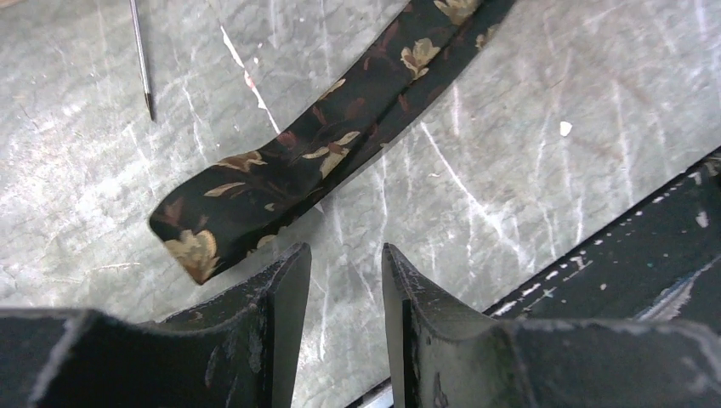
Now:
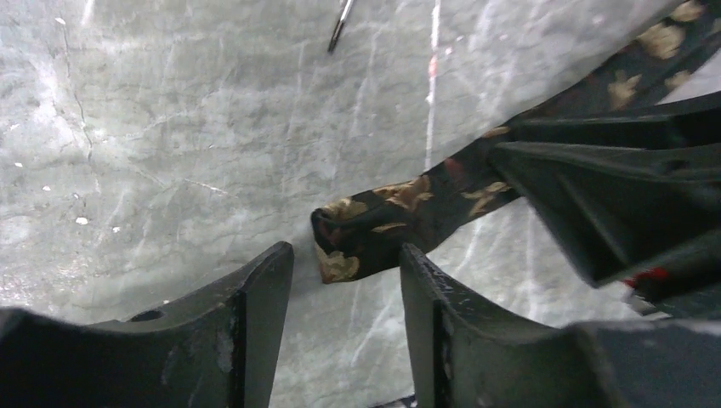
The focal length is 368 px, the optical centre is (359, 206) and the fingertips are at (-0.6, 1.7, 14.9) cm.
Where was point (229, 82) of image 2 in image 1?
[88, 184]
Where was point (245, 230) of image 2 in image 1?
[159, 285]
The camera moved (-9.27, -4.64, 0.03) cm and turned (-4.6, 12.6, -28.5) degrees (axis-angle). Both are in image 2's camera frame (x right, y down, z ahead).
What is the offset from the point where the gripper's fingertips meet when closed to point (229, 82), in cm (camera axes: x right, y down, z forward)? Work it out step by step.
Same point in image 1: (88, 184)
Lens distortion: small
Without the rotation = (88, 184) rotated by (4.6, -12.6, 28.5) degrees = (-3, -34)
Disparity in x = -3 - 229 = -232 px
Pixels from centre = -3 - 359 = -362 px
Depth = (focal length * move right - pixels from centre * move ahead) / disparity = (368 * (-9.27) - (-362) * 0.03) / (-232) = (-3411.36 - (-10.86)) / (-232) = -3400.5 / (-232) = 14.7 cm
Right of the camera = (x - centre x) * depth / focal length = (229 - 359) * 14.7 / 368 = -5.2 cm
Down from the camera = (y - centre y) * depth / focal length = (82 - 206) * 14.7 / 368 = -5.0 cm
Offset = (right, down, depth) - fingertips = (-5.2, -5.0, 14.7) - (-0.6, 1.7, 14.9) = (-4.6, -6.7, -0.2) cm
Between the fingers? no
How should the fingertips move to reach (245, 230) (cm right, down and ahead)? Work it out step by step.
Same point in image 1: (159, 285)
Lens distortion: small
Without the rotation = (159, 285) rotated by (4.6, -12.6, 28.5) degrees = (32, 123)
Disparity in x = 32 - 245 = -213 px
Pixels from centre = 32 - 359 = -327 px
Depth = (focal length * move right - pixels from centre * move ahead) / disparity = (368 * (-9.27) - (-327) * 0.03) / (-213) = (-3411.36 - (-9.81)) / (-213) = -3401.55 / (-213) = 16.0 cm
Right of the camera = (x - centre x) * depth / focal length = (245 - 359) * 16.0 / 368 = -5.0 cm
Down from the camera = (y - centre y) * depth / focal length = (230 - 206) * 16.0 / 368 = 1.0 cm
Offset = (right, down, depth) - fingertips = (-5.0, 1.0, 16.0) - (-0.6, 1.7, 14.9) = (-4.4, -0.7, 1.1) cm
Between the fingers? maybe
